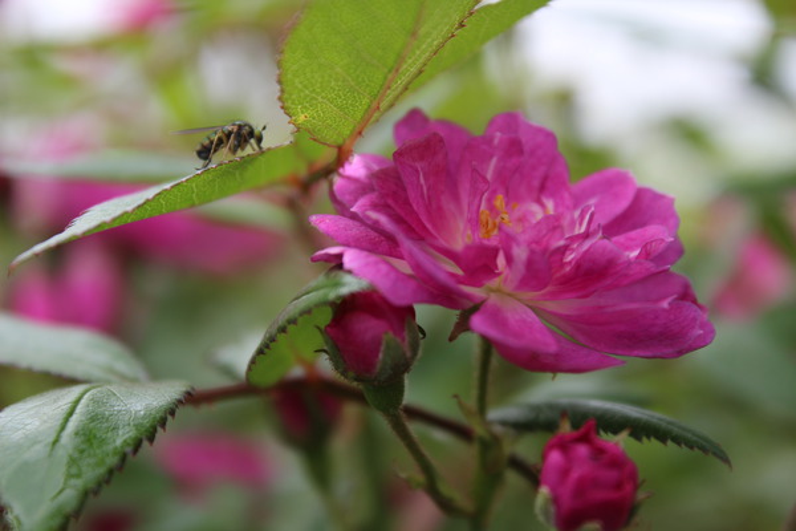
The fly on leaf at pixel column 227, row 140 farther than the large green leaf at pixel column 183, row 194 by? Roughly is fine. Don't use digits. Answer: two centimetres
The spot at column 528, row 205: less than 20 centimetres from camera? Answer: yes
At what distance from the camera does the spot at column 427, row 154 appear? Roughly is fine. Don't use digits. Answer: eleven centimetres
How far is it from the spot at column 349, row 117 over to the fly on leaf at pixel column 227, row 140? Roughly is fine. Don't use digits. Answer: two centimetres
